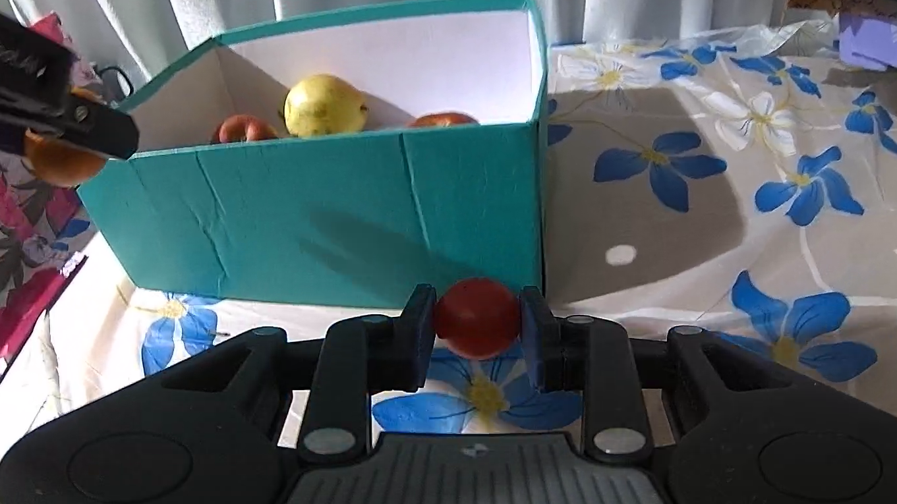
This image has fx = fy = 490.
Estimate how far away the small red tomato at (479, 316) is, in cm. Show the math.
Real size ≈ 2.3 cm
Edge pixels: (448, 348), (507, 289)
Size in pixels = sqrt((507 - 448)^2 + (348 - 289)^2) = 83 px
Depth = focal length * real size / size in pixels = 490 * 2.3 / 83 = 13.6 cm
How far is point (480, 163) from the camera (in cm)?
19.7
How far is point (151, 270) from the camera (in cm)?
26.7
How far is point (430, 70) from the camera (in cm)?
39.2
